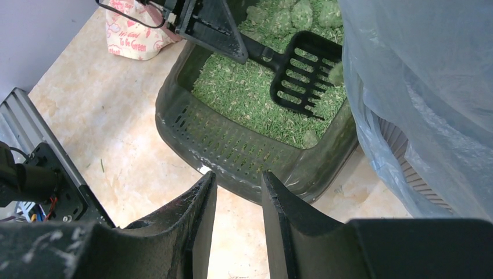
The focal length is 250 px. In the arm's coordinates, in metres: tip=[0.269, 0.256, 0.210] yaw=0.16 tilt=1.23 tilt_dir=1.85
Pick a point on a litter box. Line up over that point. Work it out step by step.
Litter box: at (213, 142)
Spot straight below the gripper: (289, 204)
Error right in the image: about -0.077 m
Error up in the image: about 0.068 m
Image right, in the arm's axes = (cos(yaw), sin(yaw)) = (cos(0.16), sin(0.16)) = (0.987, 0.159)
Image up, in the arm's axes = (-sin(yaw), cos(yaw)) = (-0.159, 0.987)
Move = error right * image right + error up * image up = -0.077 * (0.987, 0.159) + 0.068 * (-0.159, 0.987) = (-0.087, 0.055) m
New position = tip + move = (0.269, 0.256) + (-0.087, 0.055) = (0.182, 0.311) m
Length of the move = sqrt((-0.087)^2 + 0.055^2) = 0.103 m
Lined up before the move (within 0.02 m)? 0.103 >= 0.02, so no
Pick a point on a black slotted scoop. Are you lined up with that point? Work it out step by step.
Black slotted scoop: at (300, 67)
Spot straight below the gripper: (289, 204)
Error right in the image: about 0.029 m
Error up in the image: about 0.184 m
Image right, in the arm's axes = (cos(yaw), sin(yaw)) = (cos(0.16), sin(0.16)) = (0.987, 0.159)
Image up, in the arm's axes = (-sin(yaw), cos(yaw)) = (-0.159, 0.987)
Move = error right * image right + error up * image up = 0.029 * (0.987, 0.159) + 0.184 * (-0.159, 0.987) = (-0.001, 0.186) m
New position = tip + move = (0.269, 0.256) + (-0.001, 0.186) = (0.268, 0.442) m
Length of the move = sqrt((-0.001)^2 + 0.186^2) = 0.186 m
Lined up (within 0.02 m)? 0.186 >= 0.02, so no
